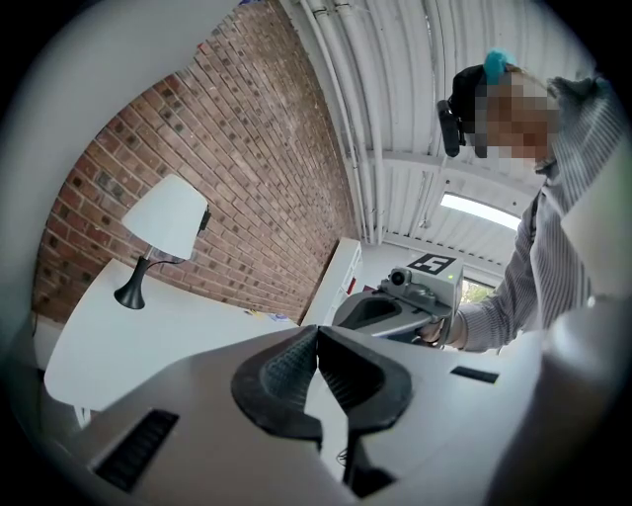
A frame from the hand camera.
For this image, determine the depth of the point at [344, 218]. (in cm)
~214.4 cm.
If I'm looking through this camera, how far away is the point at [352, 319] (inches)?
~5.6 in.
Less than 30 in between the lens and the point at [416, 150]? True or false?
False.
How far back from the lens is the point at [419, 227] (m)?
~2.580 m.
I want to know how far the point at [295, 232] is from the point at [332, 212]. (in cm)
~68.4 cm.
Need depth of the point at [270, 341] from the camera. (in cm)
~7.9 cm.
